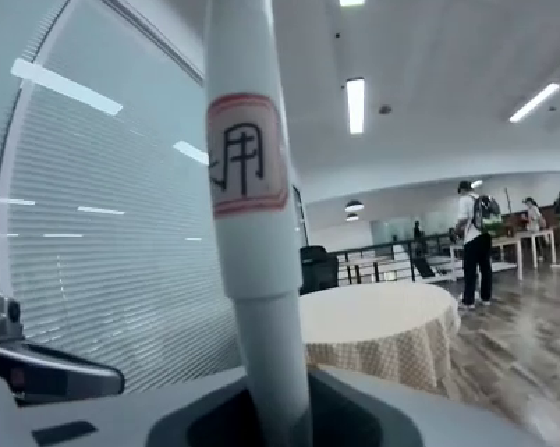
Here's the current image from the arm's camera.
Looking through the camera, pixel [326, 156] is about 4.34 m away.
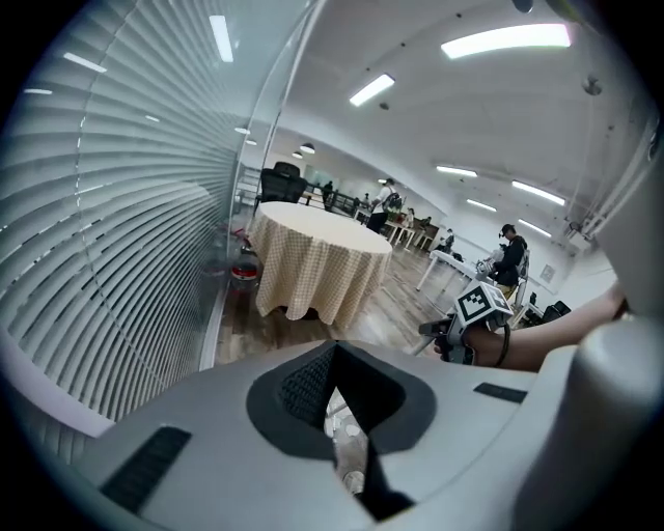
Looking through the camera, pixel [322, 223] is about 1.00 m away.
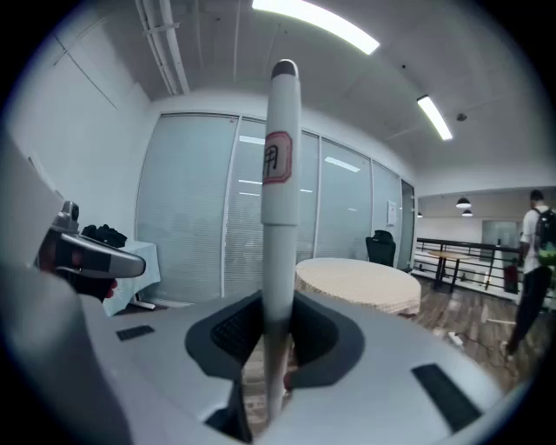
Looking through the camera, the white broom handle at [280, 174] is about 0.07 m away.
